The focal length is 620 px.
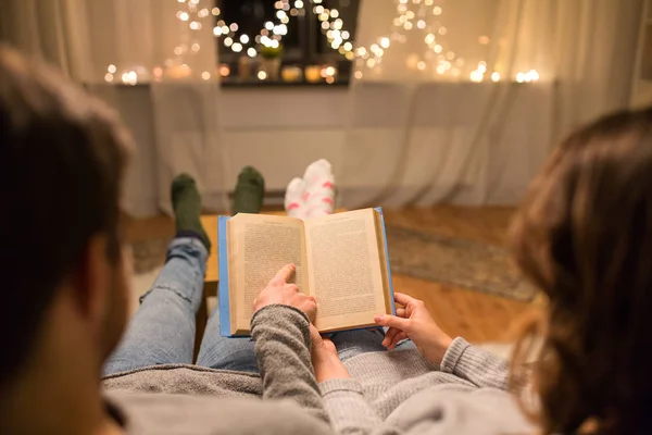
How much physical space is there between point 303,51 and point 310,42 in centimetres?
5

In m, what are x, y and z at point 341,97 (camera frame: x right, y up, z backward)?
(0.07, 0.55, -2.85)

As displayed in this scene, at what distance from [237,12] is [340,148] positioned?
83cm

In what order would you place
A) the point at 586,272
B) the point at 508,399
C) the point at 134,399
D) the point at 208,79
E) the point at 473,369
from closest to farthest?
the point at 586,272, the point at 134,399, the point at 508,399, the point at 473,369, the point at 208,79

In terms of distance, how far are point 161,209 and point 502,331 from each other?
1625 millimetres

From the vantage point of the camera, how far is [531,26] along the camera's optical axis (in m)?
2.74

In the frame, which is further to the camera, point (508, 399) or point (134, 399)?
point (508, 399)

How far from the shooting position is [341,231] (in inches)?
45.1

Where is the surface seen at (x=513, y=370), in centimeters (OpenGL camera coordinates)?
(18, -14, -58)

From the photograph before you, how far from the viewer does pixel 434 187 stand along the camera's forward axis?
2951 millimetres

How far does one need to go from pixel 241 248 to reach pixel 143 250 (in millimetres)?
1454

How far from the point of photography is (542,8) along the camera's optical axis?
270 cm

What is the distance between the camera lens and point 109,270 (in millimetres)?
449

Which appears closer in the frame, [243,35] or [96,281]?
[96,281]

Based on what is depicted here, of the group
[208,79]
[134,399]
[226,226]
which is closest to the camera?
[134,399]

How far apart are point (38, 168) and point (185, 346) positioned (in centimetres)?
82

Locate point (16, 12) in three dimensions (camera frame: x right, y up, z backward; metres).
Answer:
(-1.25, 0.83, -2.50)

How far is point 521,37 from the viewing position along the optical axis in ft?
9.07

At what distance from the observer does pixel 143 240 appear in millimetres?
2529

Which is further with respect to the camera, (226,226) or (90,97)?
(226,226)

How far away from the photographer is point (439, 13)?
2.69 metres

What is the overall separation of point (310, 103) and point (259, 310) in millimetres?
2013

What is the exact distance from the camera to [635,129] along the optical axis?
45 centimetres
